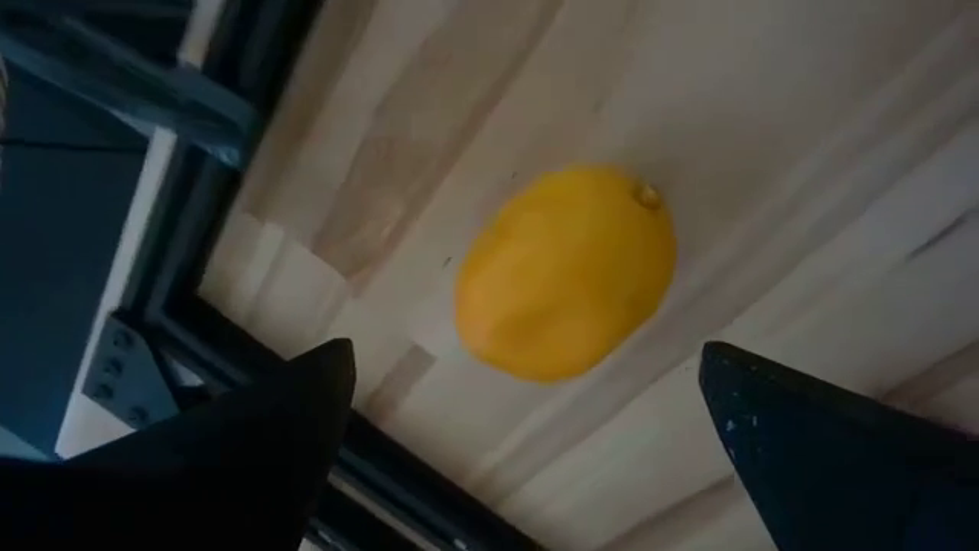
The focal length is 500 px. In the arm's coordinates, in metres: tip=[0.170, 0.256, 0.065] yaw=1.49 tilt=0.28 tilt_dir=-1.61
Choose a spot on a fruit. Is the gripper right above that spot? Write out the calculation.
Fruit: pixel (566, 274)
Going straight down, the gripper lands at: (556, 322)
Offset right in the image: about 0.002 m
Offset up in the image: about 0.012 m
Image right, in the arm's axes = (cos(yaw), sin(yaw)) = (cos(1.49), sin(1.49)) = (0.081, 0.997)
Image up, in the arm's axes = (-sin(yaw), cos(yaw)) = (-0.997, 0.081)
Move = offset right * image right + offset up * image up = 0.002 * (0.081, 0.997) + 0.012 * (-0.997, 0.081) = (-0.012, 0.003) m
Target = tip + move = (0.170, 0.256) + (-0.012, 0.003) = (0.158, 0.259) m
Distance to move = sqrt((-0.012)^2 + 0.003^2) = 0.012 m
Lined up (within 0.02 m)? 0.012 < 0.02, so yes
